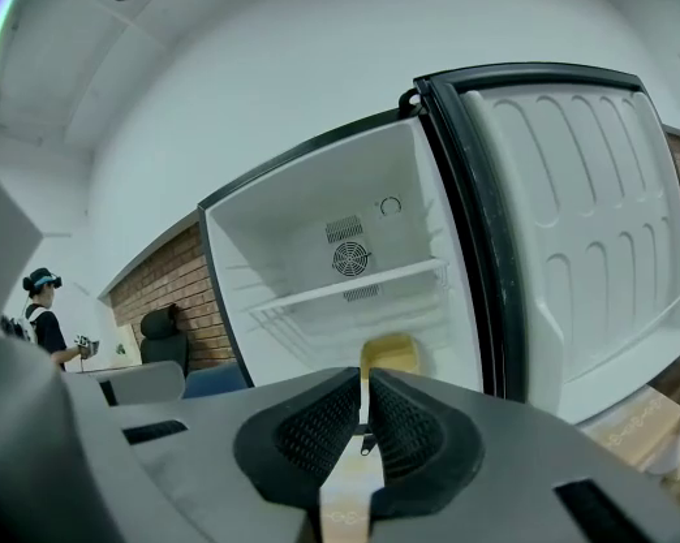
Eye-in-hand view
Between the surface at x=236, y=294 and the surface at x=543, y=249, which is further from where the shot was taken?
the surface at x=236, y=294
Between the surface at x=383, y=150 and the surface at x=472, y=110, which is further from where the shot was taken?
the surface at x=383, y=150
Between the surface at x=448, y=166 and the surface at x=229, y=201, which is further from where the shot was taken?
the surface at x=229, y=201
